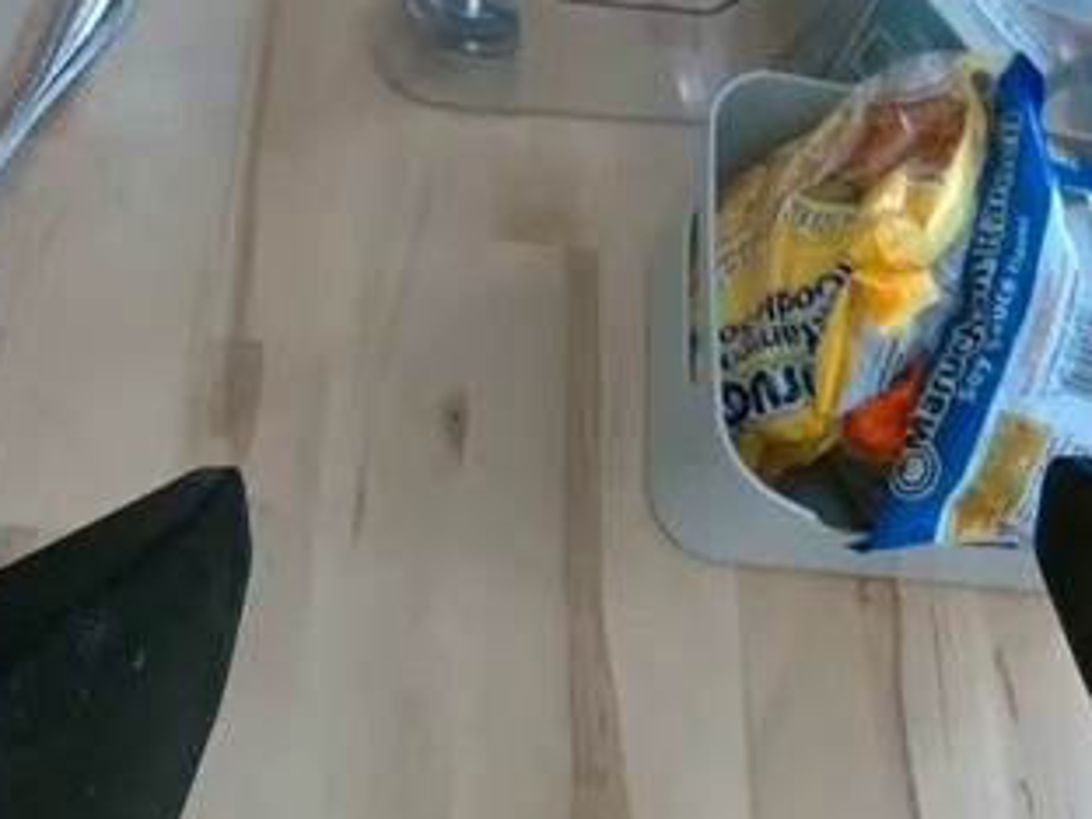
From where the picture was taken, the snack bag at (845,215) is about 12.2 in away.
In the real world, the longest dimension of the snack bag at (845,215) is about 4.6 in.
